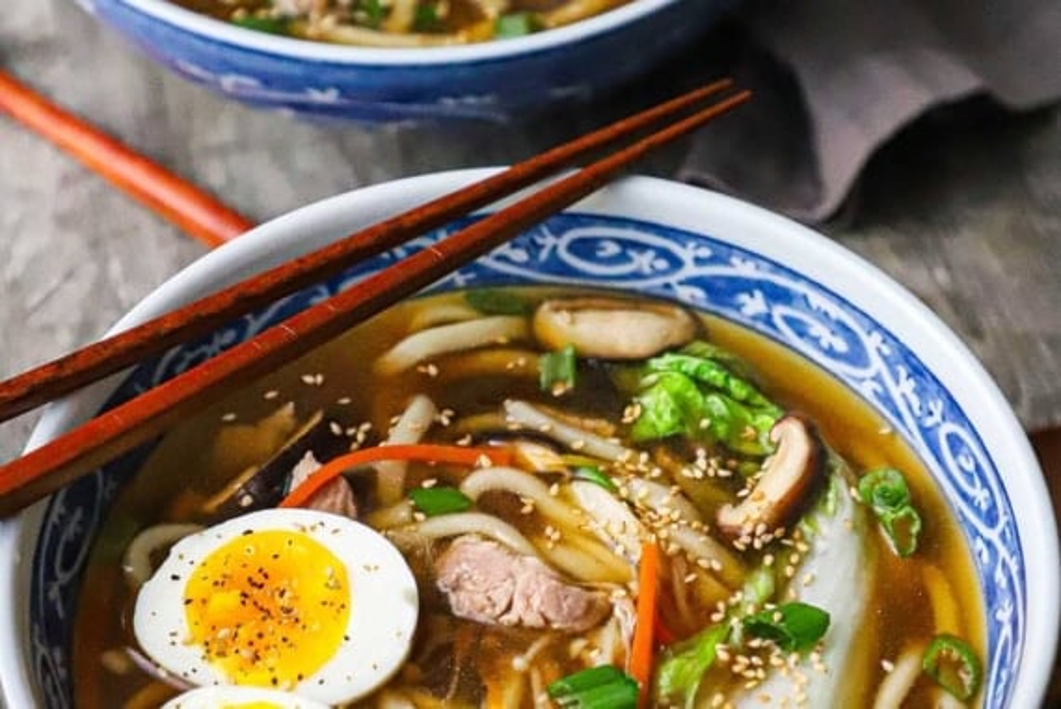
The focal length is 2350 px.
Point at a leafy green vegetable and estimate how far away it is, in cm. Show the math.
Location: (700, 401)
Opposite edges: (618, 374), (773, 425)
Span in pixels = sqrt((773 - 618)^2 + (425 - 374)^2) = 163 px
Real span: about 3.4 cm
Depth = focal length * real span / span in pixels = 2350 * 3.4 / 163 = 49.0 cm
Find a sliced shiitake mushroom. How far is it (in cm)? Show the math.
Location: (611, 326)
Opposite edges: (535, 324), (695, 330)
Span in pixels = sqrt((695 - 535)^2 + (330 - 324)^2) = 160 px
Real span: about 3.4 cm
Depth = focal length * real span / span in pixels = 2350 * 3.4 / 160 = 49.9 cm
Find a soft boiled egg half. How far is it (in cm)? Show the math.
Location: (282, 607)
Opposite edges: (136, 603), (416, 607)
Span in pixels = sqrt((416 - 136)^2 + (607 - 603)^2) = 280 px
Real span: about 5.4 cm
Depth = focal length * real span / span in pixels = 2350 * 5.4 / 280 = 45.3 cm
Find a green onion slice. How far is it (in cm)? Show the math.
Location: (790, 626)
Opposite edges: (743, 624), (827, 626)
Span in pixels = sqrt((827 - 743)^2 + (626 - 624)^2) = 84 px
Real span: about 1.6 cm
Depth = focal length * real span / span in pixels = 2350 * 1.6 / 84 = 44.8 cm
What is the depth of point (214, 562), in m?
0.454
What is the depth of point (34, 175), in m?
0.606
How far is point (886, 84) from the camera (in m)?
0.588
